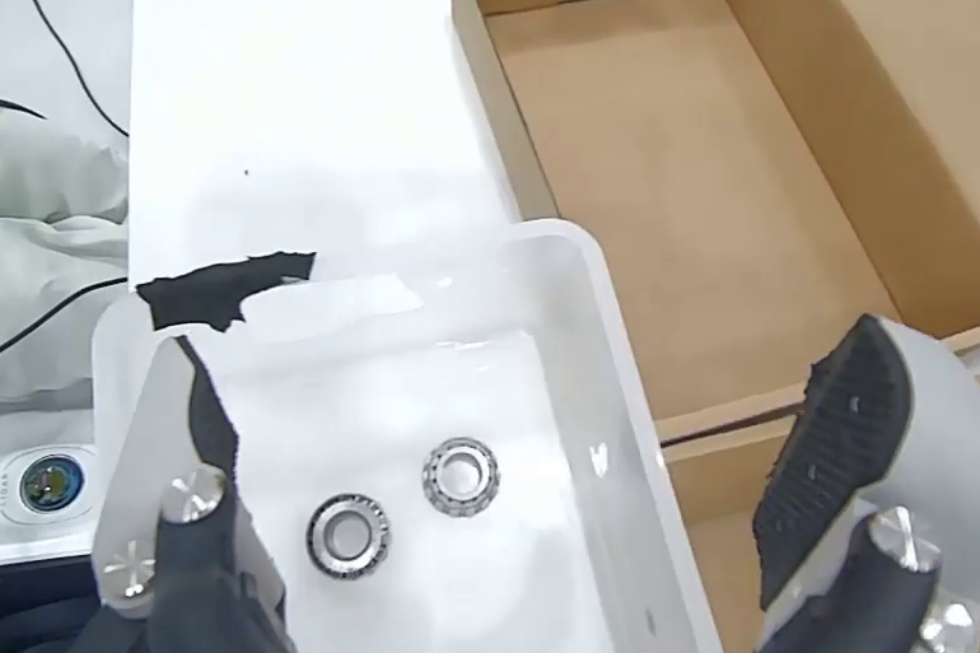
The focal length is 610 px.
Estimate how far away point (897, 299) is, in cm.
34.7
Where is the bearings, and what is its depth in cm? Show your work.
Location: (348, 536)
Edge pixels: (309, 556), (385, 517)
Span in the image = sqrt((385 - 309)^2 + (556 - 517)^2) = 85 px
Physical span: about 3.7 cm
Distance from the camera = focal length * physical span / span in the image = 610 * 3.7 / 85 = 26.6 cm
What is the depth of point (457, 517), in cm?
29.6
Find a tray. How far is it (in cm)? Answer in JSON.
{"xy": [577, 376], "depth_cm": 28.8}
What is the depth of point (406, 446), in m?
0.307
